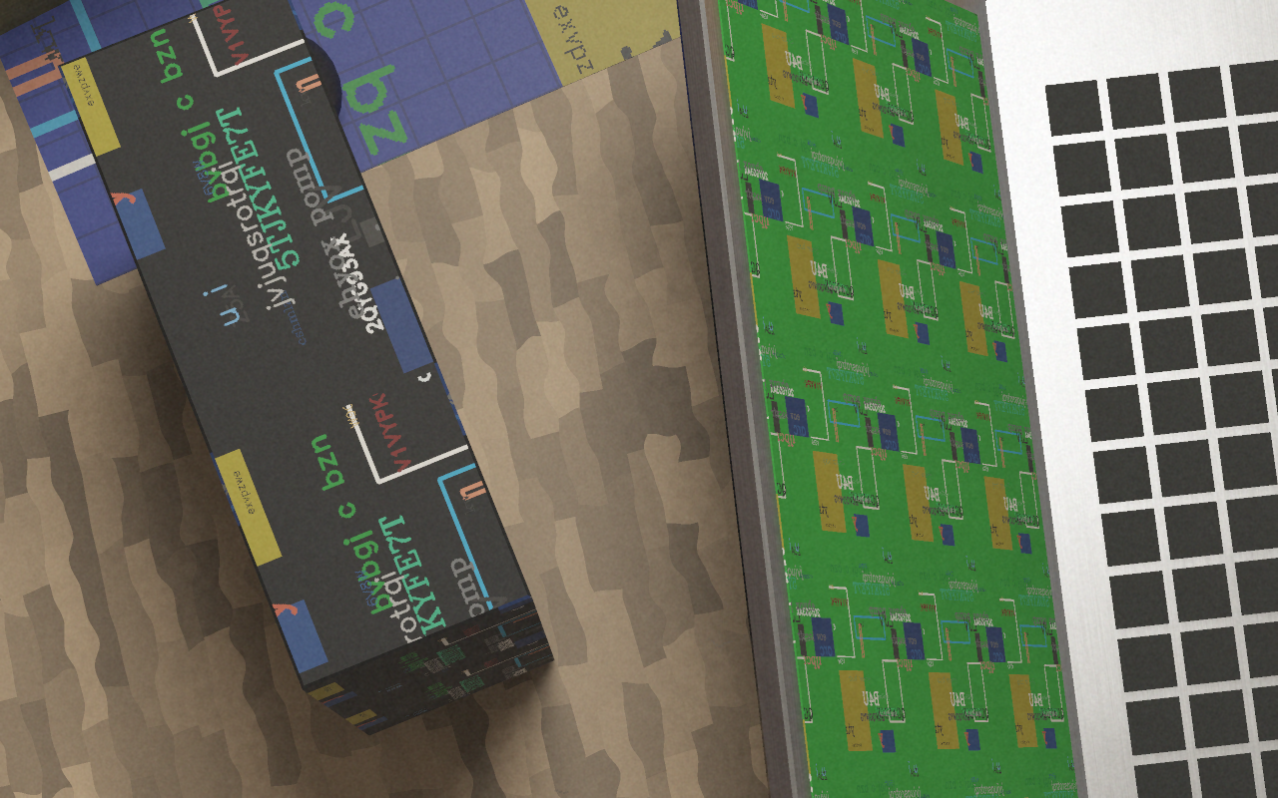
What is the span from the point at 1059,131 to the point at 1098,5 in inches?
1.64

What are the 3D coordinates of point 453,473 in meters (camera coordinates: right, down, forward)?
(-0.046, 0.018, 0.887)

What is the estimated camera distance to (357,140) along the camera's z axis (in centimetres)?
111.6

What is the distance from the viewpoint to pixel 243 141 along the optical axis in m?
0.899

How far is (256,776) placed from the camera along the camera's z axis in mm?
1088

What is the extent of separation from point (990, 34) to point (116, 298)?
28.1cm

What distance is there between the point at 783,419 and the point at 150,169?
0.569 feet

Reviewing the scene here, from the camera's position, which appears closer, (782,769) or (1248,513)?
(782,769)

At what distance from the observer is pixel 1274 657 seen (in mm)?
1079

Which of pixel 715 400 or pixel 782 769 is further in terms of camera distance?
pixel 715 400

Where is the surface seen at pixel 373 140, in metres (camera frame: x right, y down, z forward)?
(-0.082, -0.080, 1.116)

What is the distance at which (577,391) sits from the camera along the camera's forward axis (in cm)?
110.5

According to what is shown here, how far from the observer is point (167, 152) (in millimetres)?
899

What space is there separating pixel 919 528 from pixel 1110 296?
138mm

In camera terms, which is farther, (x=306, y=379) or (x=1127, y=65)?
(x=1127, y=65)

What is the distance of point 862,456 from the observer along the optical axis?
96.9 cm

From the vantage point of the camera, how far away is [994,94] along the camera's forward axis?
110.4cm
